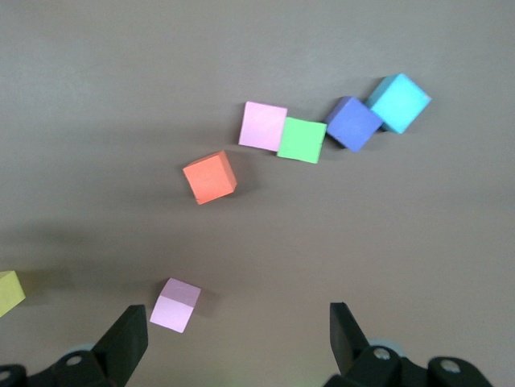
- the pink block at x=176, y=305 offset left or right of the fingertips: 5.1in to the left.
- the pink block at x=176, y=305 along-axis offset from the jaw tips: 14.2in.
